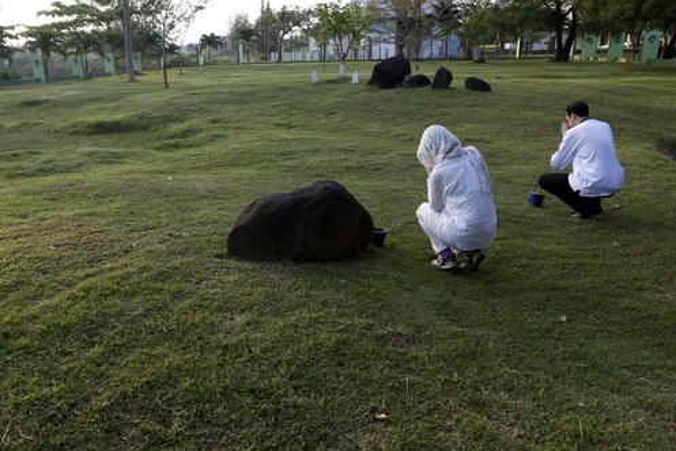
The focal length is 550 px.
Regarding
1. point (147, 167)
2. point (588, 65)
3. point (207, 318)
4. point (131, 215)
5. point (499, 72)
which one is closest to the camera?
point (207, 318)

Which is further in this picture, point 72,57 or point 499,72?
point 72,57

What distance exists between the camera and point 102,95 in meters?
19.3

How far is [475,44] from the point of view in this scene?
3996 cm

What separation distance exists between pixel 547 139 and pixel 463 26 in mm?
30562

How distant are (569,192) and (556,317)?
2775 millimetres

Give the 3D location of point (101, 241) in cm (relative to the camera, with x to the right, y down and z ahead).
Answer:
(-222, 15, 495)

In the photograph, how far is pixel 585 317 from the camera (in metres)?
4.20

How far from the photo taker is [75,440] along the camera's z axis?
2.46 meters

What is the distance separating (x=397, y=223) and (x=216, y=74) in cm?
2872

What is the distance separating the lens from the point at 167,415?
8.83 ft

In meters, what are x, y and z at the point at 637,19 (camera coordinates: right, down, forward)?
(13.42, -9.32, 26.31)

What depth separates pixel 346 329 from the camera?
356 cm

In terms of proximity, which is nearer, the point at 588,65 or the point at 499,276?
the point at 499,276

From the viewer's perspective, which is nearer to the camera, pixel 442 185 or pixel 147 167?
pixel 442 185

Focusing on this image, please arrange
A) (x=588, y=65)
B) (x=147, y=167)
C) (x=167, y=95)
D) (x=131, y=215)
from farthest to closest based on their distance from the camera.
(x=588, y=65)
(x=167, y=95)
(x=147, y=167)
(x=131, y=215)

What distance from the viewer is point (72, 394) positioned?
2759 mm

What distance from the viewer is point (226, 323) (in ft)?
11.6

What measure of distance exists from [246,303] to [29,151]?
923 cm

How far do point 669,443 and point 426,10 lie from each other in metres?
47.1

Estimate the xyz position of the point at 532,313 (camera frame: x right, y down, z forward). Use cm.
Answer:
(141, 65, 419)

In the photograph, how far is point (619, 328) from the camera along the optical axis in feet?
13.3

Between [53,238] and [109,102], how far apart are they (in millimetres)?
14427
